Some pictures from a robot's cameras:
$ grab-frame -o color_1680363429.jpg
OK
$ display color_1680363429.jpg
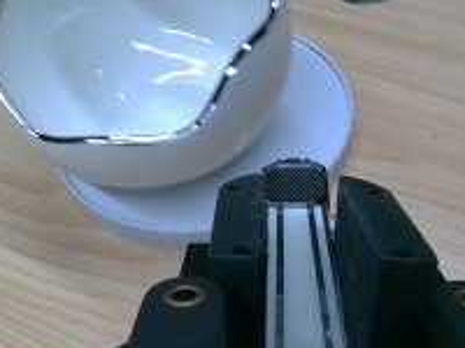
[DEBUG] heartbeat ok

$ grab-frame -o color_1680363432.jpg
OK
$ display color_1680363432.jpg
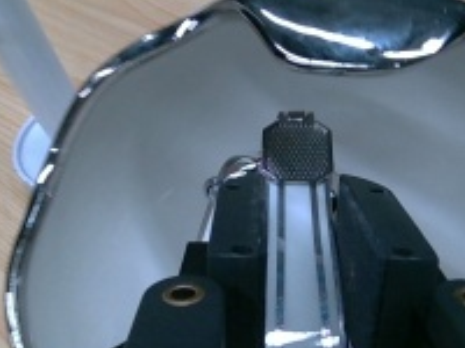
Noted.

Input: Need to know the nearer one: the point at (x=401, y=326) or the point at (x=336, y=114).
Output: point at (x=401, y=326)
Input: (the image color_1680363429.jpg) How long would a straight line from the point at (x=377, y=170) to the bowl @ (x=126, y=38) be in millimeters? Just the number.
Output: 155
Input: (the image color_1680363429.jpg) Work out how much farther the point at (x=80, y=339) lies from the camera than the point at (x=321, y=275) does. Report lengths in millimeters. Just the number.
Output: 132
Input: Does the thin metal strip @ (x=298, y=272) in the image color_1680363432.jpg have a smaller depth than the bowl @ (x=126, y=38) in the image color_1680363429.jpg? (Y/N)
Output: Y
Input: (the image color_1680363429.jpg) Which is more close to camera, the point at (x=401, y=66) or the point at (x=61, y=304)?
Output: point at (x=61, y=304)
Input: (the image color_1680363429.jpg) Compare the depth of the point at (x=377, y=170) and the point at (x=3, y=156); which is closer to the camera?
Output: point at (x=377, y=170)
